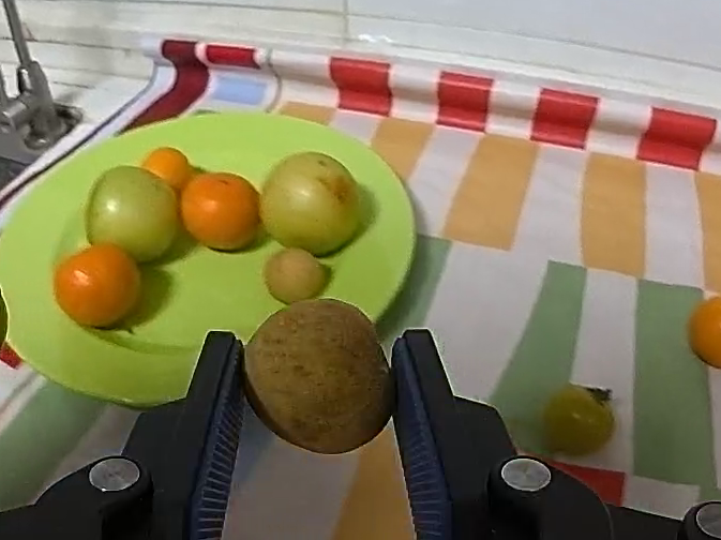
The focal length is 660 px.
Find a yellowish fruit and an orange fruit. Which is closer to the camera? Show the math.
Yellowish fruit: at (316, 371), depth ≈ 10.8 cm
Orange fruit: at (221, 206), depth ≈ 32.0 cm
Comparison: 10.8 < 32.0
Closer: yellowish fruit
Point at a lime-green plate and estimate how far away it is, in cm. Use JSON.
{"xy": [197, 288], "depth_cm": 31.7}
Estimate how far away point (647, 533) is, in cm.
6.8
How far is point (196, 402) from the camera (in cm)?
9.8
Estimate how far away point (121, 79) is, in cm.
52.8
